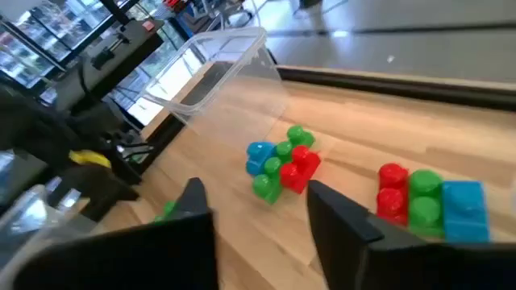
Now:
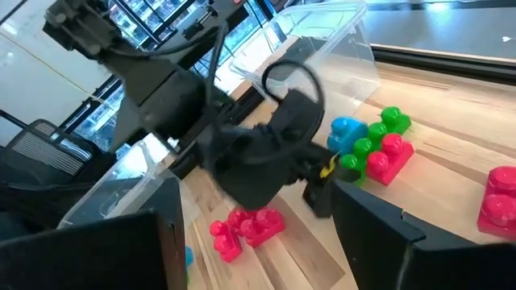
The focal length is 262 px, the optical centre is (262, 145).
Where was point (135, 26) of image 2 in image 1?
[36, 55]
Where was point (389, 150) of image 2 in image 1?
[299, 161]
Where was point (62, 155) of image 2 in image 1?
out of view
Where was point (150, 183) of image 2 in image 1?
[53, 234]
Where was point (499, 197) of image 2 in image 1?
[388, 190]
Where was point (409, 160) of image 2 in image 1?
[318, 168]
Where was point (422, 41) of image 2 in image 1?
[329, 62]
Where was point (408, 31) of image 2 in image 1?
[318, 54]
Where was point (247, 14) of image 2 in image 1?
[162, 41]
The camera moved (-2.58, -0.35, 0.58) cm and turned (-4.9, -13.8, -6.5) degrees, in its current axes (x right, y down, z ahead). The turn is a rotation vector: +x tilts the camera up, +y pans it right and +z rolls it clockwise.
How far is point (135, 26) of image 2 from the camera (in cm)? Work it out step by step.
In image 1: (36, 55)
Lens distortion: small
Corrected for the turn = (36, 55) rotated by (4.9, 13.8, 6.5) degrees = (134, 26)
Parallax in x = 134 - 135 = -1 px, too small to triangulate
Depth ≈ 304.1 cm
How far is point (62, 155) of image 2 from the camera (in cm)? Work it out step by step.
In image 1: out of view, so can't triangulate
Depth ≈ 241.9 cm
